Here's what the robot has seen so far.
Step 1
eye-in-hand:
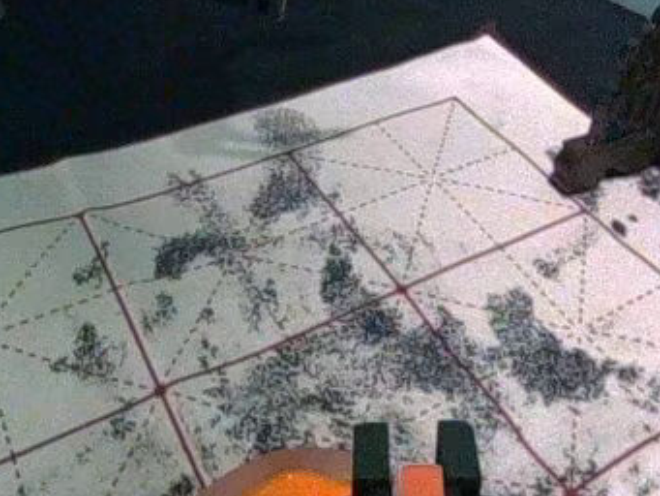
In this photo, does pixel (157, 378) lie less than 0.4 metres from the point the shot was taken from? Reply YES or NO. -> YES
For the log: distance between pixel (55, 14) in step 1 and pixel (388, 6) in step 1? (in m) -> 0.197
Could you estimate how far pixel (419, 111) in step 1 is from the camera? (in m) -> 0.385
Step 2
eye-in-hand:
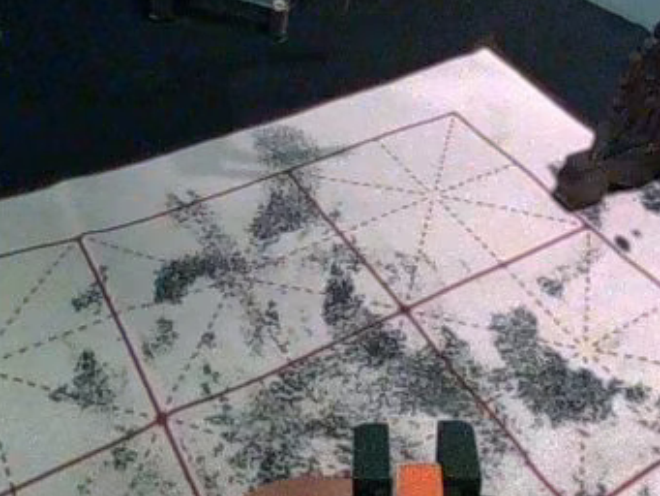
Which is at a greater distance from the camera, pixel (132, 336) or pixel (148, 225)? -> pixel (148, 225)
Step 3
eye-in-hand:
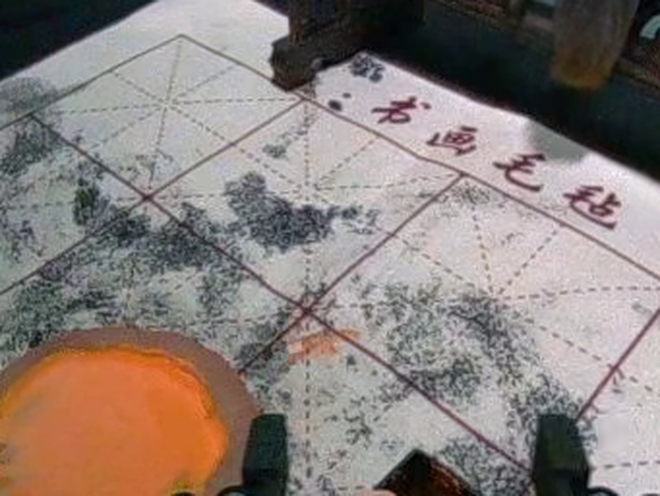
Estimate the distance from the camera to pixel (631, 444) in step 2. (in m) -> 0.254
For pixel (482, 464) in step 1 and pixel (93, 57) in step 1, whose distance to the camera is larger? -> pixel (93, 57) in step 1
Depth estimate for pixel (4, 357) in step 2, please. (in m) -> 0.283
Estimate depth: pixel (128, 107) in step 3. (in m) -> 0.388
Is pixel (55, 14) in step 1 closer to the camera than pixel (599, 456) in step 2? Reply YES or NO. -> NO
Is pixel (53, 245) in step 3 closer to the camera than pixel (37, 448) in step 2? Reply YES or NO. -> NO
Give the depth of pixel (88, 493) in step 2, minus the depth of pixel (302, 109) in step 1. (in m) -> -0.139
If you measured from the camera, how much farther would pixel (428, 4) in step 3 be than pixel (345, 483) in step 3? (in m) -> 0.196
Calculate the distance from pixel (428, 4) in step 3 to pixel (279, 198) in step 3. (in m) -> 0.177
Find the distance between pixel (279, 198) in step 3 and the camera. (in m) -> 0.334
